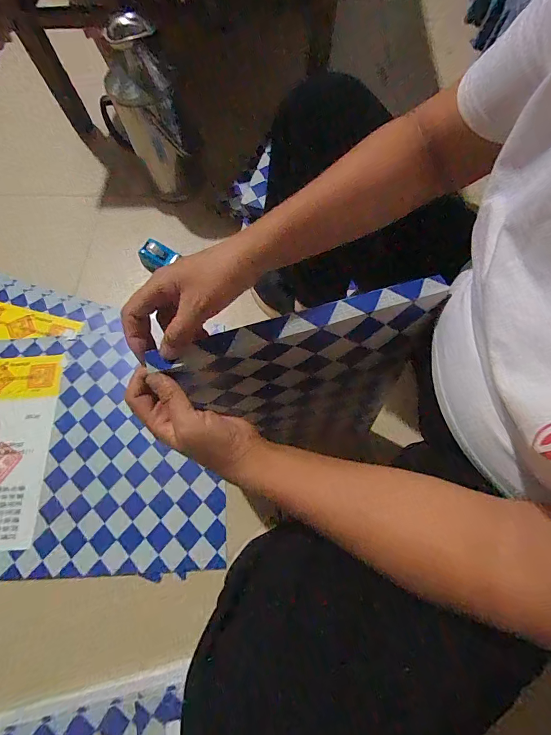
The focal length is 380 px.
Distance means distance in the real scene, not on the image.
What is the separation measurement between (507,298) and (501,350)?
3.5 centimetres

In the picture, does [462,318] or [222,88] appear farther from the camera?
[222,88]

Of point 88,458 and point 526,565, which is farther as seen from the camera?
point 88,458

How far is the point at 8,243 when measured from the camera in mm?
931

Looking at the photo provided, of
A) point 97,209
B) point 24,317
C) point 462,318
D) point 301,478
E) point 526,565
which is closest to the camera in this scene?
point 526,565

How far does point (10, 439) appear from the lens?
0.766 metres

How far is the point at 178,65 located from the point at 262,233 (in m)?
0.588

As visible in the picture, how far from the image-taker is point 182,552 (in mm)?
706

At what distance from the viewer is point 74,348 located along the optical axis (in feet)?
2.672

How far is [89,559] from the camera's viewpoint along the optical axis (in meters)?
0.707

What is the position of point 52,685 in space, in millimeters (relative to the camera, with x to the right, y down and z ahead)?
(-352, 476, 650)

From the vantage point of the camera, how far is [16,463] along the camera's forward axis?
2.475ft

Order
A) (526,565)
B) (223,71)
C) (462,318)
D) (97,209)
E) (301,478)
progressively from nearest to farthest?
(526,565) → (301,478) → (462,318) → (223,71) → (97,209)

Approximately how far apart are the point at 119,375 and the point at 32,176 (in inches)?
26.59

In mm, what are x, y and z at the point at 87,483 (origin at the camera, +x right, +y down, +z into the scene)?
(-365, 207, 742)

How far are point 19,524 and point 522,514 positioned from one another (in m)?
0.799

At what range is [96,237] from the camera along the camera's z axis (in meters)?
0.950

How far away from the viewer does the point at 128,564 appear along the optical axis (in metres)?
0.709

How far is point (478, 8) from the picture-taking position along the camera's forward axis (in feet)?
2.806

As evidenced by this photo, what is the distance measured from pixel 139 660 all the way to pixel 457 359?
0.670m

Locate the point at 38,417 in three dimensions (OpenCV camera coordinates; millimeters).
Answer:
(-497, 90, 775)

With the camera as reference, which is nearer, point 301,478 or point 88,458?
point 301,478

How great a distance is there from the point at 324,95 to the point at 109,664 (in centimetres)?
118.8
